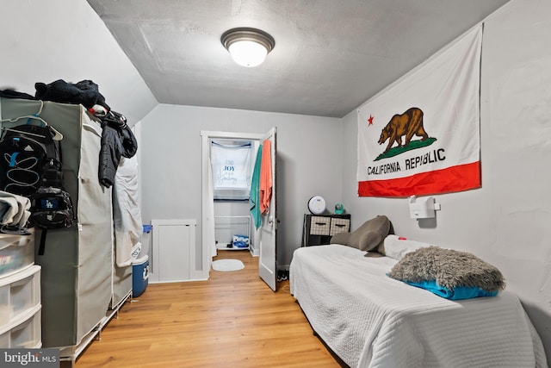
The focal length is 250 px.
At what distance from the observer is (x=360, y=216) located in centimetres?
333

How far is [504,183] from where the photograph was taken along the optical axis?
5.33 ft

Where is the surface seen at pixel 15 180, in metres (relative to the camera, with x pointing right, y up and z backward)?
(-1.55, 0.02, -1.48)

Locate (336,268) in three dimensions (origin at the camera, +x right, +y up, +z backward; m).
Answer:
(0.50, -0.70, -2.04)

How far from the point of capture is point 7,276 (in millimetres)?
1281

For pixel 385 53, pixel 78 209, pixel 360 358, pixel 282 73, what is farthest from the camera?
pixel 282 73

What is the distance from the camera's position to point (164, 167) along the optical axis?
3.38 m

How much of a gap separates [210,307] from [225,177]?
3070mm

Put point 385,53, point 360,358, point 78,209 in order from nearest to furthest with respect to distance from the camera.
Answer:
point 360,358, point 78,209, point 385,53

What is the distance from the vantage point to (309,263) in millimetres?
2309

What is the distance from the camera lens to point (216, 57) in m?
2.23

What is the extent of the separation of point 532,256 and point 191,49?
282cm

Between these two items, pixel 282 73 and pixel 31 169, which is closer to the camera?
pixel 31 169

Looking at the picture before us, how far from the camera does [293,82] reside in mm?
2723

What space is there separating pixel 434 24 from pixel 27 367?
10.6ft

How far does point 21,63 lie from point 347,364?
2.79 metres

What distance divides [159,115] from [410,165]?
10.3 feet

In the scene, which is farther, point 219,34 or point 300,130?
point 300,130

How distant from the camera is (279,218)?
370 cm

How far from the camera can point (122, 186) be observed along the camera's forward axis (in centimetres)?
239

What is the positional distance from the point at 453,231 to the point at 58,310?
2.87 metres

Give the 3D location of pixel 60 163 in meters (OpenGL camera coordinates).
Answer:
(-1.38, 0.13, -1.59)

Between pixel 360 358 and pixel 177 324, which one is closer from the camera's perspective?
pixel 360 358
